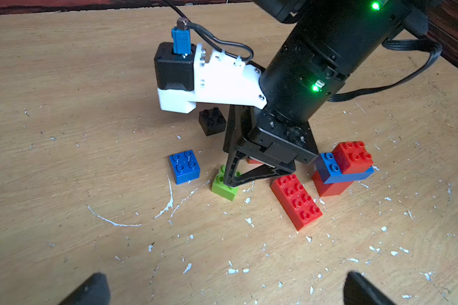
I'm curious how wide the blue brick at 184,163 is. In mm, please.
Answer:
33 millimetres.
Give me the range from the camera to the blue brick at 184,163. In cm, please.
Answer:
30.7 centimetres.
